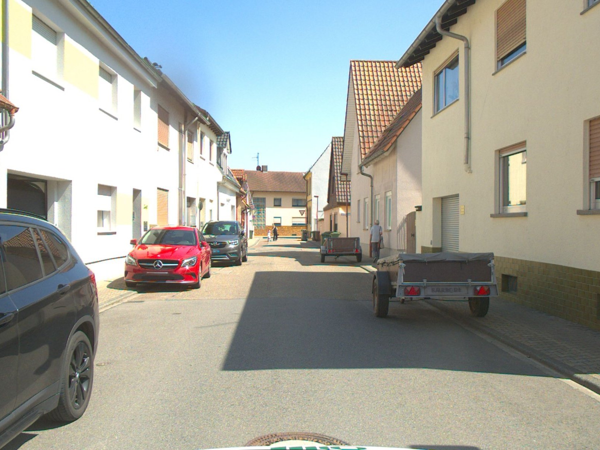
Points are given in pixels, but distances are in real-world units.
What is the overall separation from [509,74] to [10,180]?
10.2m

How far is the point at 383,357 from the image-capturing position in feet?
23.2

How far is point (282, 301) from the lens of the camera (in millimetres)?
11747

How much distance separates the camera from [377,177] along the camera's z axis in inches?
1046

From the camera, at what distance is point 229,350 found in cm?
731

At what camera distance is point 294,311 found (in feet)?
34.2

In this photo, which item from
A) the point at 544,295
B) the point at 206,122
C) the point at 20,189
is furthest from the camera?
the point at 206,122

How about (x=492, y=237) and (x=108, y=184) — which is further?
(x=108, y=184)

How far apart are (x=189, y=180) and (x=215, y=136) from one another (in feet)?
27.6

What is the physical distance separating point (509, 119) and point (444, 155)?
14.4ft

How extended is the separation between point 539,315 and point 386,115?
20515mm

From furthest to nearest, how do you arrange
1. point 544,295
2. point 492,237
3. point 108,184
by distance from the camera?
point 108,184
point 492,237
point 544,295

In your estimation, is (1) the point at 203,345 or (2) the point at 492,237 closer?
(1) the point at 203,345

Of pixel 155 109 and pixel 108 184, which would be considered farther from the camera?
pixel 155 109

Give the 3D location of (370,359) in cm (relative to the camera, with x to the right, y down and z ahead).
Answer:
(81, 147, 699)

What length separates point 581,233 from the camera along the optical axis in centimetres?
915

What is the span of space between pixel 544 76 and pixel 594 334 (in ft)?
14.4

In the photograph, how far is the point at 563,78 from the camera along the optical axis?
970cm

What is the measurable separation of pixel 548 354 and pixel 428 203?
11020mm

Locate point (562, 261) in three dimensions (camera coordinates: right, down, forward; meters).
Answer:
(4.18, 0.55, 9.75)

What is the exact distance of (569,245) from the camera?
953 centimetres

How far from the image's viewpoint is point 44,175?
11.7m

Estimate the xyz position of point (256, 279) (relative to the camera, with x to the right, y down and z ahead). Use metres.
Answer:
(-1.18, 1.41, 16.39)
